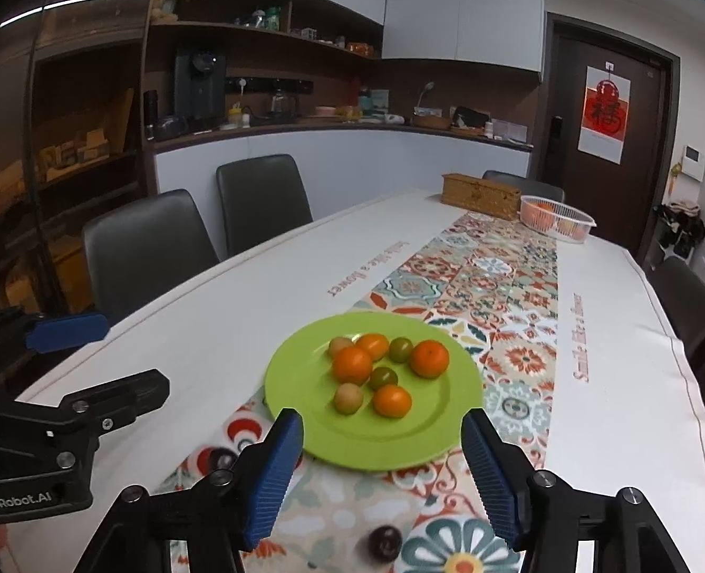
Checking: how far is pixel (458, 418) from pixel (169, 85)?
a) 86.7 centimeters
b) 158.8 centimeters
b) 158.8 centimeters
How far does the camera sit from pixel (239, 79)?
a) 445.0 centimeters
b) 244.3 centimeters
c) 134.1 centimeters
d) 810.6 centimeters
c) 134.1 centimeters
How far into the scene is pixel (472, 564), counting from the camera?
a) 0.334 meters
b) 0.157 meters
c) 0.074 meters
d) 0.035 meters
b) 0.157 meters
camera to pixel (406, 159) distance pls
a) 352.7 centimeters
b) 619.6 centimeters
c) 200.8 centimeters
c) 200.8 centimeters
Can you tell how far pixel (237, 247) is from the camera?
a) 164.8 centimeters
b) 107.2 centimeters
b) 107.2 centimeters
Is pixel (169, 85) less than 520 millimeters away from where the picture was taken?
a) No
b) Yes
a) No
